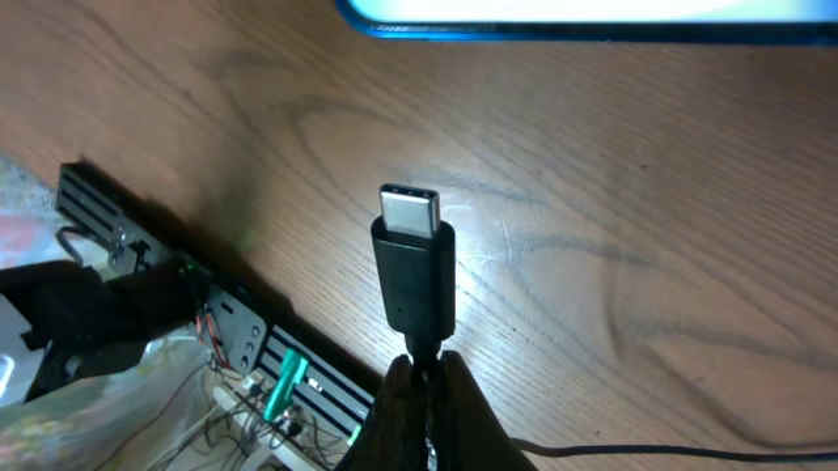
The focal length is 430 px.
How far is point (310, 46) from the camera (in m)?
0.327
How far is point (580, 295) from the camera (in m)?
0.288
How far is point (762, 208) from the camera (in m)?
0.240
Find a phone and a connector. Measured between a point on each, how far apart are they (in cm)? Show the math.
Phone: pixel (740, 21), depth ~ 22.7 cm
Connector: pixel (411, 236), depth ~ 8.2 cm
Offset in the image plane ~ 21.1 cm
Depth offset = 22.7 - 8.2 = 14.5 cm
Straight-line distance = sqrt(offset in the image plane**2 + depth offset**2) = sqrt(21.1**2 + 14.5**2) = 25.6 cm
